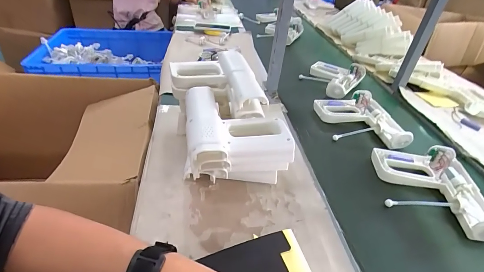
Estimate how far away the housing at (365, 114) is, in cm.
75.1
